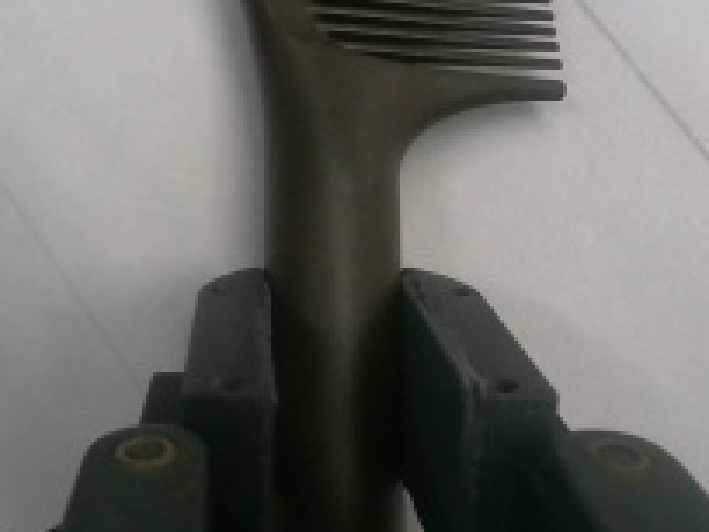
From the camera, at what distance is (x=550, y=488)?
0.227ft

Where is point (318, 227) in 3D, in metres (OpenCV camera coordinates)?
(-0.004, -0.004, 0.087)

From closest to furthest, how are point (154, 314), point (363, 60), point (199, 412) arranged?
point (199, 412) → point (363, 60) → point (154, 314)

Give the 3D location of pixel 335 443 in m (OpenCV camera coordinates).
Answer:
(-0.002, 0.020, 0.083)

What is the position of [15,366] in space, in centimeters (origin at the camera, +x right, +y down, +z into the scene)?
(-5.1, 1.5, 10.9)

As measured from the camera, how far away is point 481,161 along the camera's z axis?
0.12 metres

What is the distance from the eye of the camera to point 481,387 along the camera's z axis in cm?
7.2

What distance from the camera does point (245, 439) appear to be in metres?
0.07

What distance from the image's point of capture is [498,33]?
9.9 centimetres

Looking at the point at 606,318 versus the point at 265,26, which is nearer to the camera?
the point at 265,26

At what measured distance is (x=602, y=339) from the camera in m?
0.12

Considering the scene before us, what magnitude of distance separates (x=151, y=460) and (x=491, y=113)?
8.2 centimetres

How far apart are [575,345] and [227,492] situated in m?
0.07

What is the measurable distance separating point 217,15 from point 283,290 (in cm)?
5.6

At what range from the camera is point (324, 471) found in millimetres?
83

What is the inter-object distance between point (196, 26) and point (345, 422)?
2.80 inches

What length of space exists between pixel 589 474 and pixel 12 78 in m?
0.10

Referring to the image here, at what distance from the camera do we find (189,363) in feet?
0.25

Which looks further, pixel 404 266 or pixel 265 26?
pixel 404 266

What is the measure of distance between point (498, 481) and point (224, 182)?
65 mm

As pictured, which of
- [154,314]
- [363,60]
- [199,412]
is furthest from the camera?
[154,314]

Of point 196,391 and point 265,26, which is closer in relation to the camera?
point 196,391

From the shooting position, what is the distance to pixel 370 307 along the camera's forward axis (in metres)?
0.09
